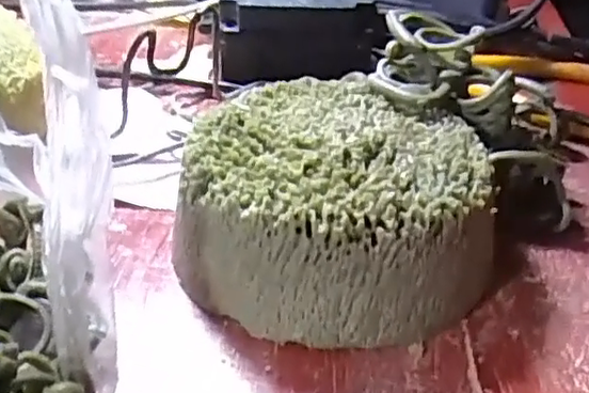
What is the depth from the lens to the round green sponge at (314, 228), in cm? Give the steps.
Edges: (175, 211), (494, 211)
Real size across the line of sight ≈ 10.8 cm
Size in pixels = 494 - 175 = 319 px
Focal length ≈ 690 px
Depth = focal length × real size / size in pixels = 690 × 10.8 / 319 = 23.4 cm
